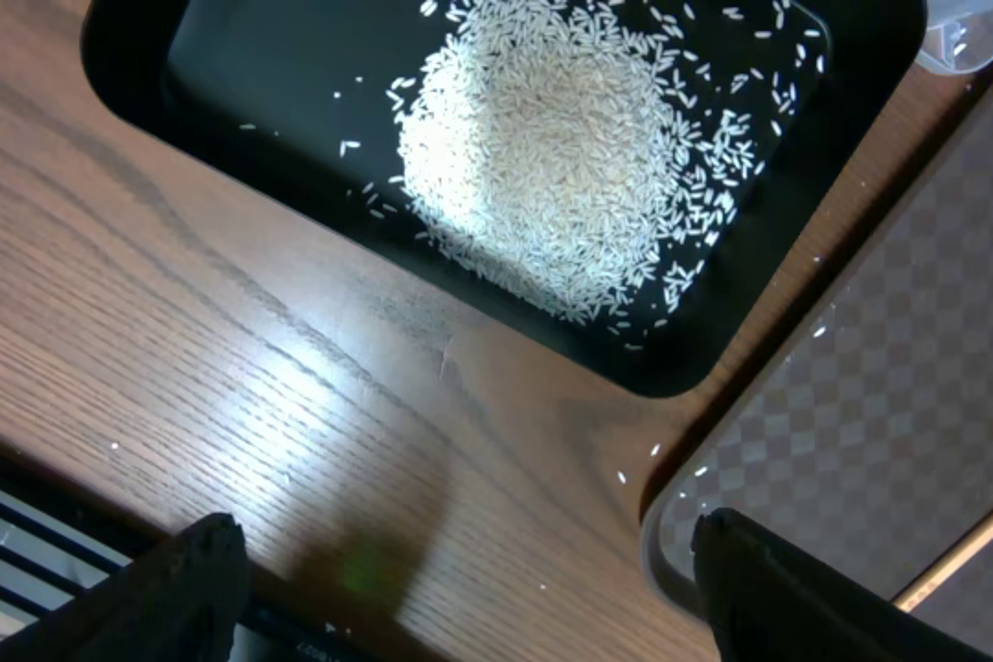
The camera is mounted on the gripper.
Q1. Need the left-right offset of the black tray located at x=194, y=74 wrt the fingertips. (in centimeters) Format: JSON Use signs: + is left.
A1. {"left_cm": 11.4}

Q2. How far is it, along the gripper's heading, from the fingertips to the black tray located at x=194, y=74 (centimeters)? Format: JSON
A2. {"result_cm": 20.1}

